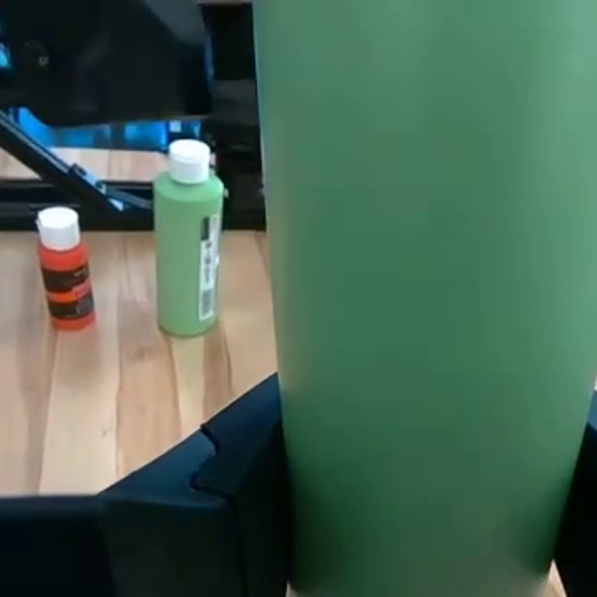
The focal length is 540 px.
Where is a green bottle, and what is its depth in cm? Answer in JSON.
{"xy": [188, 188], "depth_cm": 38.8}
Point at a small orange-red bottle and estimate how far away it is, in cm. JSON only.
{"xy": [63, 247], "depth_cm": 39.5}
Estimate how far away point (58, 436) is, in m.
0.363
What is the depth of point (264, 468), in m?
0.071
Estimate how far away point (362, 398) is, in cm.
6.3
